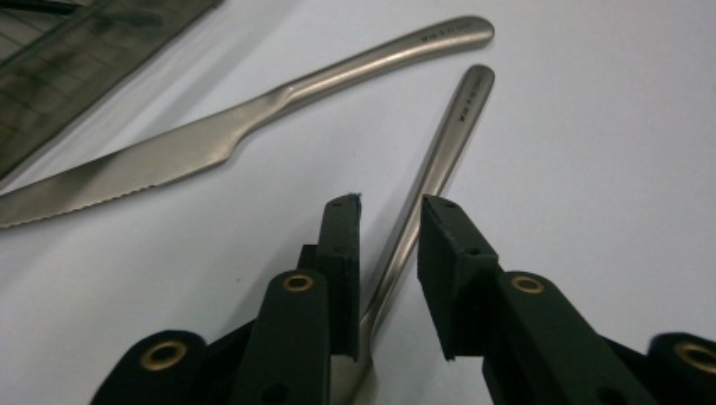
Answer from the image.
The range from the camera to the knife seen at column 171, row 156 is 5 in.
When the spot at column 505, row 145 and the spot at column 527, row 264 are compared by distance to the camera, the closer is the spot at column 527, row 264.
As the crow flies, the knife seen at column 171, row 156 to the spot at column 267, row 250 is 2 in.
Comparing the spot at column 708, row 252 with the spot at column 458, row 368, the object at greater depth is the spot at column 708, row 252.
